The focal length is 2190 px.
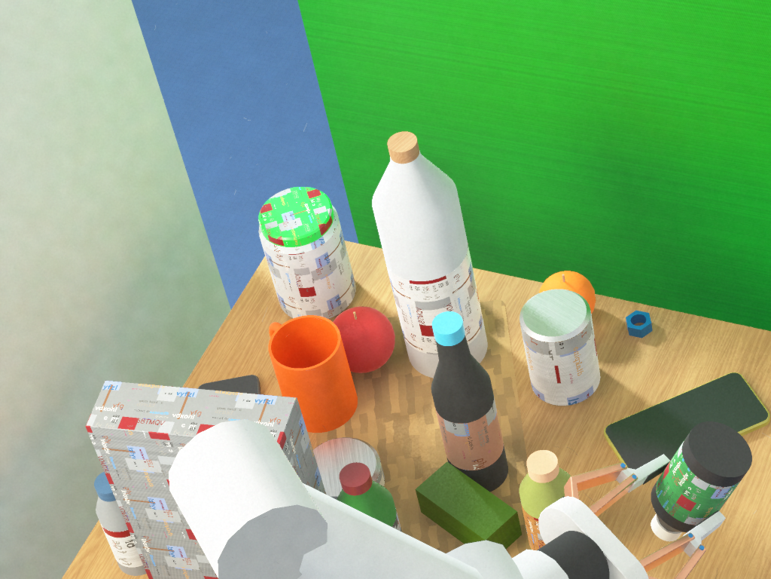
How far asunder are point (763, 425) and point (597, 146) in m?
0.409

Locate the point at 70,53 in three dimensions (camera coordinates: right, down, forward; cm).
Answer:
(-33.3, -24.9, 232.0)

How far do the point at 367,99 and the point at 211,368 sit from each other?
0.388 m

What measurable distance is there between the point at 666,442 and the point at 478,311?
24.8cm

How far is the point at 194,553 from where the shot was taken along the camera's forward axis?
2.178m

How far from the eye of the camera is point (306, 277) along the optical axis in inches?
94.65

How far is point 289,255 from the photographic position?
2.381m

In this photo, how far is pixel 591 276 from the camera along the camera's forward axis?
2658 mm

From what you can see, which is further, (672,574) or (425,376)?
(425,376)

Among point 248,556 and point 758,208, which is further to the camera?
point 758,208

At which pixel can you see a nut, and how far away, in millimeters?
(636, 319), 2377 millimeters

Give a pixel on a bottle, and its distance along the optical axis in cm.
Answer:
(699, 479), 198.4 cm

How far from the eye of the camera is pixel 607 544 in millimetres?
1930

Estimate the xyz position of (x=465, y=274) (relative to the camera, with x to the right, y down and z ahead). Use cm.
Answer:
(8.4, -1.6, 228.6)

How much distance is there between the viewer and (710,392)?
2.288 metres

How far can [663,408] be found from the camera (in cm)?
228.3

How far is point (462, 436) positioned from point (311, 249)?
0.310 meters

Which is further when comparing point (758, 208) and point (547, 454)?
point (758, 208)

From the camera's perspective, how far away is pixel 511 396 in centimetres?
233.9
